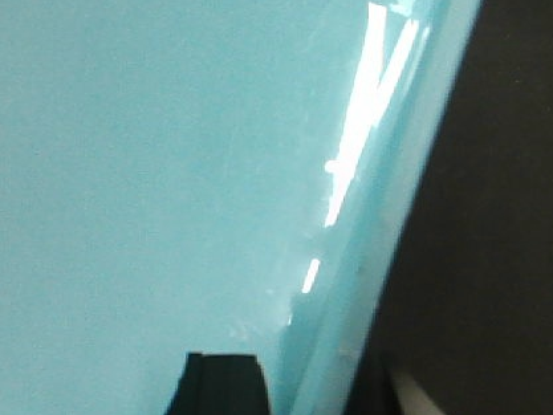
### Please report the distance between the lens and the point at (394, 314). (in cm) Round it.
51 centimetres

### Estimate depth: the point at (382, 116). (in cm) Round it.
18 centimetres

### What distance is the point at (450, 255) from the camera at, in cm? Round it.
54 centimetres

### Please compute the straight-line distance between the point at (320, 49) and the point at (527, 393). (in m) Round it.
0.36 metres

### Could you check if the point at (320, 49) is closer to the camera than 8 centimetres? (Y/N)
N

